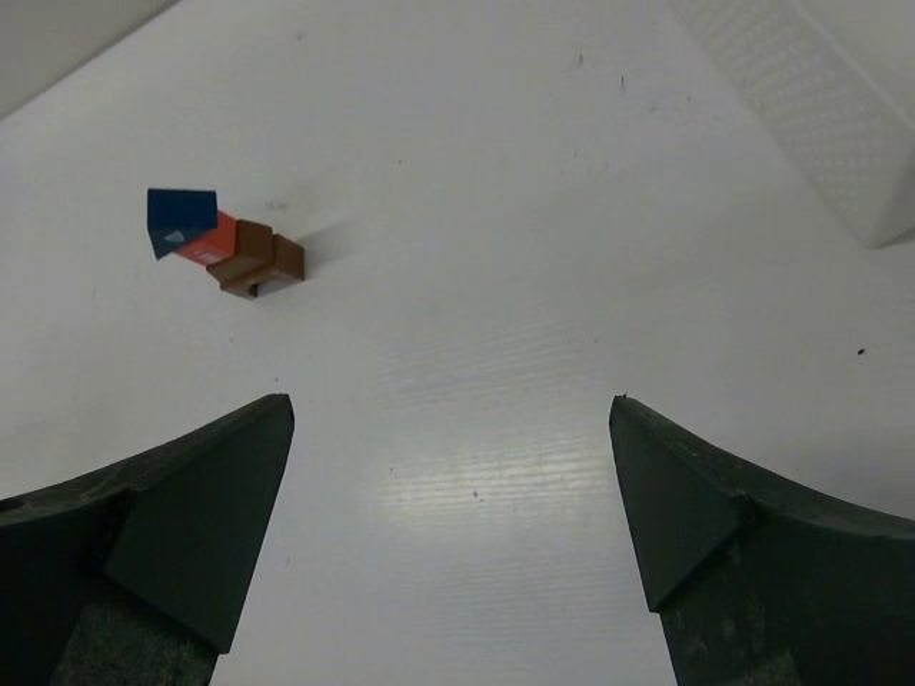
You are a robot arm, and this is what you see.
What left-right shift would put the TCP in line with the brown block at 252,256? Report lengths in m.
left by 0.149
Which direction and how far sideways to align the fingertips with the blue block at 182,217? Report lengths in m.
left by 0.181
How far is the blue block at 182,217 in front of your fingers, counting only the gripper's forward direction? Report lengths in m. Leave out the unit.
0.207
